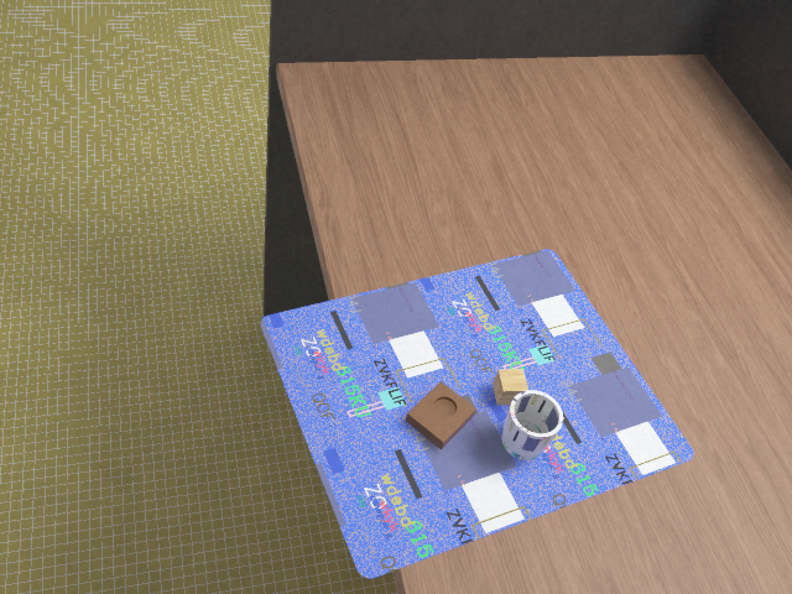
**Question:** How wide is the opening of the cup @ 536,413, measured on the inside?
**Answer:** 52 mm

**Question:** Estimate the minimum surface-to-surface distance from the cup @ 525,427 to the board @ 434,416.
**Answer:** 36 mm

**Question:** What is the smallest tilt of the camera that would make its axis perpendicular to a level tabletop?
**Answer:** 40 deg

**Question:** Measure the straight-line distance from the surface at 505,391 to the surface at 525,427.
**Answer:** 48 mm

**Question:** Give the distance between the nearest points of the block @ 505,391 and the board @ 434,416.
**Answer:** 34 mm

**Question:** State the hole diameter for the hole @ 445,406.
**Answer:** 27 mm

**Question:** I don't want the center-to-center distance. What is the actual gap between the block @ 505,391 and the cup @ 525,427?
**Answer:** 21 mm

